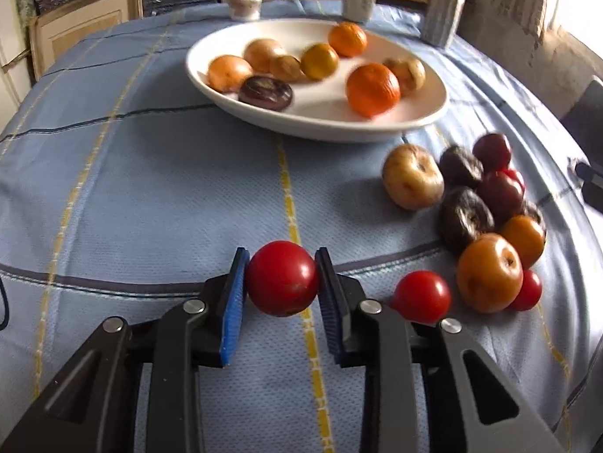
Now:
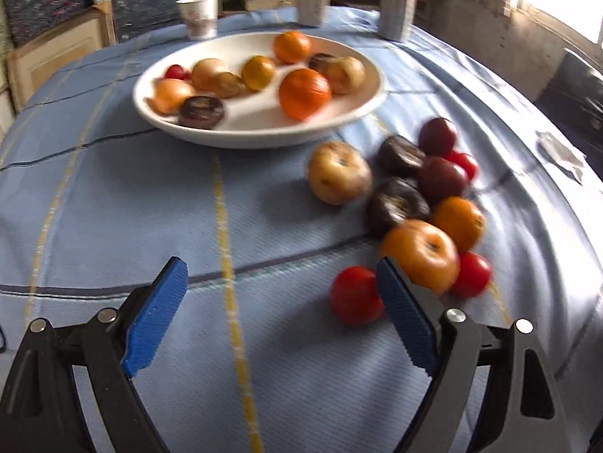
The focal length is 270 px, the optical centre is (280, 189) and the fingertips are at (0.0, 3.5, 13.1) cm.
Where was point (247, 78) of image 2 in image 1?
[310, 65]
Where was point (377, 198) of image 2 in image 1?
[451, 207]
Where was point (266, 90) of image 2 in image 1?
[327, 81]
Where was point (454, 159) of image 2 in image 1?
[511, 176]
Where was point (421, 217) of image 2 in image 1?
[494, 231]
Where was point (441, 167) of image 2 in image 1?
[501, 183]
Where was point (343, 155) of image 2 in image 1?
[422, 160]
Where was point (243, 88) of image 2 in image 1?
[303, 74]
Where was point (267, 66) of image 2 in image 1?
[332, 55]
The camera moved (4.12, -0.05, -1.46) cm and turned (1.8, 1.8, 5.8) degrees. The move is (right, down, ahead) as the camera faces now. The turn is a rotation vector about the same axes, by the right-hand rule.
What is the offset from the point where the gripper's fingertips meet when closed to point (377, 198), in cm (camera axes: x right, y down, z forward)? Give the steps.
Match in image 1: (451, 207)
Lens distortion: too large to triangulate
Depth ≈ 16.1 cm
Right of the camera ≈ 6.0 cm
Down from the camera ≈ 0.5 cm
Offset = (right, down, depth) - fingertips = (6.0, 0.5, 16.1) - (0.0, 3.5, 13.1) = (6.0, -3.0, 3.0) cm
If I closed now, would that point be between the fingertips? no
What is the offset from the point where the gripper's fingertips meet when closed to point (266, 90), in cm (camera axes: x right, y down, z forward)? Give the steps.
Match in image 1: (327, 81)
Lens distortion: too large to triangulate
Depth ≈ 27.0 cm
Right of the camera ≈ -1.5 cm
Down from the camera ≈ -10.4 cm
Offset = (right, down, depth) - fingertips = (-1.5, -10.4, 27.0) - (0.0, 3.5, 13.1) = (-1.5, -13.9, 13.9) cm
If I closed now, would that point be between the fingertips? no
